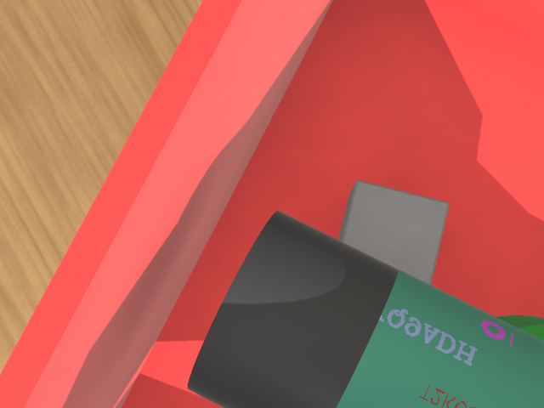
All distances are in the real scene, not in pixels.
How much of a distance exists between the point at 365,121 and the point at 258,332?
0.152 m

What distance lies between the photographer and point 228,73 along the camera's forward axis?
0.245 meters

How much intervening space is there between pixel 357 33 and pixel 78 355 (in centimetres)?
20.7

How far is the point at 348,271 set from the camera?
0.264m

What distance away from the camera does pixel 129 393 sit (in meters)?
0.367

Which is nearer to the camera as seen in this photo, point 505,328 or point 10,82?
point 505,328

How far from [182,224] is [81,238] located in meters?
0.085

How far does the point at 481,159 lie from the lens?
38.2cm

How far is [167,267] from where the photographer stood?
305mm

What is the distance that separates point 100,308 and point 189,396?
0.144 meters

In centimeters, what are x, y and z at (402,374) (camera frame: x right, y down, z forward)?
(3.5, 4.5, 25.1)

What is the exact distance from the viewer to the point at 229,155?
1.049ft

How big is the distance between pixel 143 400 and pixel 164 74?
18.7 cm

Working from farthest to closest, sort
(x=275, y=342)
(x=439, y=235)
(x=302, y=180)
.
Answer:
(x=302, y=180), (x=439, y=235), (x=275, y=342)

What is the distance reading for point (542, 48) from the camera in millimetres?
389

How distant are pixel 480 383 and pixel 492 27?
187 mm

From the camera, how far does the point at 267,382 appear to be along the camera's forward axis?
25.7cm

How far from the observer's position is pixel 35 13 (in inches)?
15.52

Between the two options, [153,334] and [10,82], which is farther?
[10,82]

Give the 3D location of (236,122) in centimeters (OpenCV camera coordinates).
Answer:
(-1.1, -2.6, 29.9)

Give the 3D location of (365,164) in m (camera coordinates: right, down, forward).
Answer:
(0.038, -0.016, 0.381)

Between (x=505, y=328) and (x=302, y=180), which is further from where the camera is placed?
(x=302, y=180)

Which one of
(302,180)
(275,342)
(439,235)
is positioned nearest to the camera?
(275,342)
